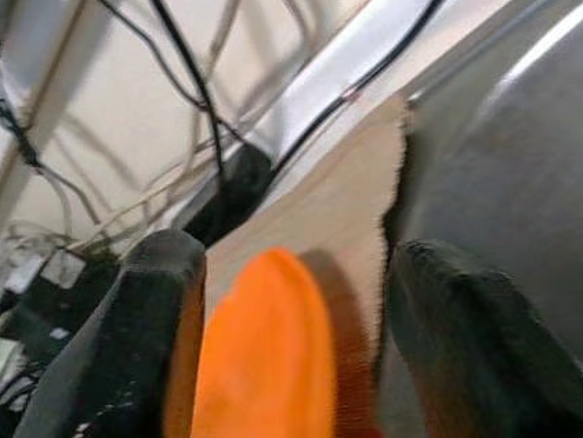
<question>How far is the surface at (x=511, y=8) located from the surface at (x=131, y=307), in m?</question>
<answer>0.261m</answer>
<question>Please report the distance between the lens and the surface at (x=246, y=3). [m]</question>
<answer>0.388m</answer>
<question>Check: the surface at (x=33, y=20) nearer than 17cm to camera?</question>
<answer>Nope</answer>
